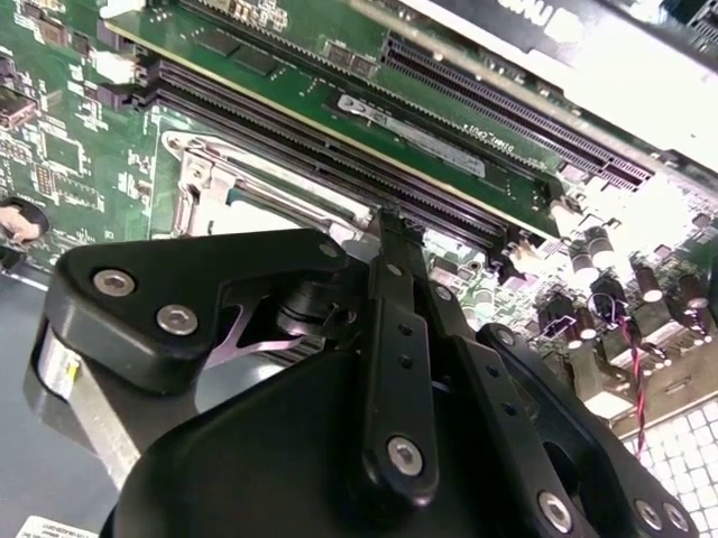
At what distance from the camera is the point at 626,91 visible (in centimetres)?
6.3

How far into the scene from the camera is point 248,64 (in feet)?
0.40

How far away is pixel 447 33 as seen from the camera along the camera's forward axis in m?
0.06

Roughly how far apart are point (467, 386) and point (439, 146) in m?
0.07

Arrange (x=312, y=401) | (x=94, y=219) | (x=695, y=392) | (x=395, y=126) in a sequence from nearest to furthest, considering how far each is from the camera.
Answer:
1. (x=312, y=401)
2. (x=395, y=126)
3. (x=695, y=392)
4. (x=94, y=219)

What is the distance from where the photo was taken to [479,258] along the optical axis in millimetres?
178

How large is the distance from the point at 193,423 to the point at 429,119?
116 mm

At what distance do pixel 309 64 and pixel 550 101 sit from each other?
88 mm

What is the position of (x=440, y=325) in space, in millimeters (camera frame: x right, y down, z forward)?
(20, 14, 108)

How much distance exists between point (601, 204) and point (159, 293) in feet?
0.47

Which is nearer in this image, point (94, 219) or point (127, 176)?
point (127, 176)

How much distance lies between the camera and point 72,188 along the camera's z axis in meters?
0.19

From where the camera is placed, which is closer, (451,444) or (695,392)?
(451,444)

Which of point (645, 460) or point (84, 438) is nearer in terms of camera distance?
point (84, 438)

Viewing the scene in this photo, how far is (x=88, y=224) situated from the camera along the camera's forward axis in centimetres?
20.7

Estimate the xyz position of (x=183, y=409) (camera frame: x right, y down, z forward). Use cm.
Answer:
(-2.8, 2.3, 7.1)

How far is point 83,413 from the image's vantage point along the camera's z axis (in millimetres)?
71

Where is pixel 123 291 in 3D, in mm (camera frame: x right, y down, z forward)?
(-37, 4, 71)

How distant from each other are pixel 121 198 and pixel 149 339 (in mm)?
149

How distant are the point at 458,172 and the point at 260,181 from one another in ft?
0.25

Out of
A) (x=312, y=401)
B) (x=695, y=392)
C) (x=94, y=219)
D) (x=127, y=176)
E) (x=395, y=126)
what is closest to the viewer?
(x=312, y=401)

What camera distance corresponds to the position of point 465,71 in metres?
0.12

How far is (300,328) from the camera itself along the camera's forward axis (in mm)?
111
